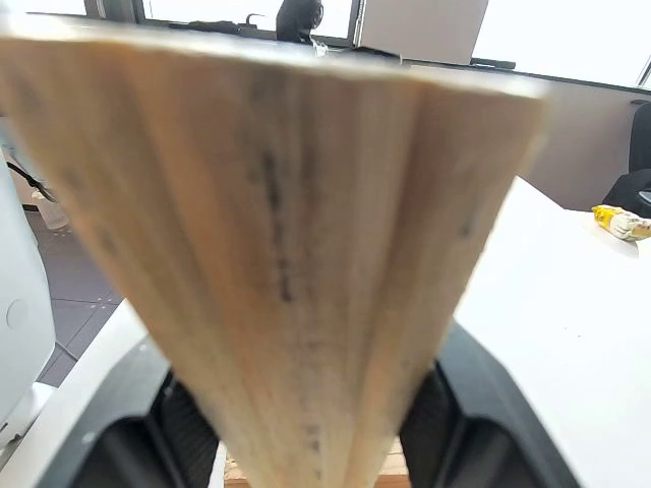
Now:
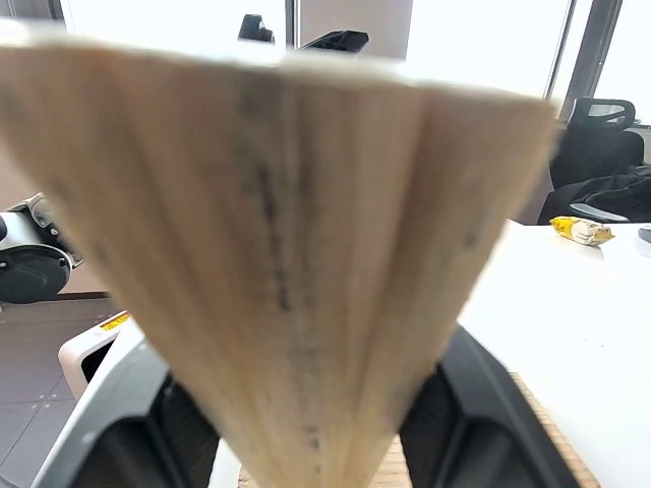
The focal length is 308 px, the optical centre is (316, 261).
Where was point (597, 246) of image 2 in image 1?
[634, 242]
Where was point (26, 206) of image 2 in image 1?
hidden
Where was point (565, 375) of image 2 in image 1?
[528, 356]
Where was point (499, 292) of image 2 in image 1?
[503, 273]
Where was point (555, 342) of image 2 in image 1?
[535, 327]
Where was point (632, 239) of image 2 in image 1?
out of view
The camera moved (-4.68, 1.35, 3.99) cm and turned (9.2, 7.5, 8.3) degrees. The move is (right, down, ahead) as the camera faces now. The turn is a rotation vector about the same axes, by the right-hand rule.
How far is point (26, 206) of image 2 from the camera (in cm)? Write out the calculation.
In image 1: hidden, so can't triangulate
Estimated depth ≈ 28.0 cm
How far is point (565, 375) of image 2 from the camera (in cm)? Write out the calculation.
In image 1: (528, 356)
Lens distortion: small
Without the rotation = (528, 356) rotated by (-9.2, -7.5, -8.3) degrees = (497, 374)
Parallax in x = 497 − 565 = -68 px
Pixels from centre = 497 − 316 = 181 px
Depth = (focal length × move right − pixels from centre × move ahead) ÷ parallax = (308 × (-4.68) − 181 × 3.99) ÷ (-68) = (-1441.44 − 722.19) ÷ (-68) = -2163.63 ÷ (-68) = 31.8 cm
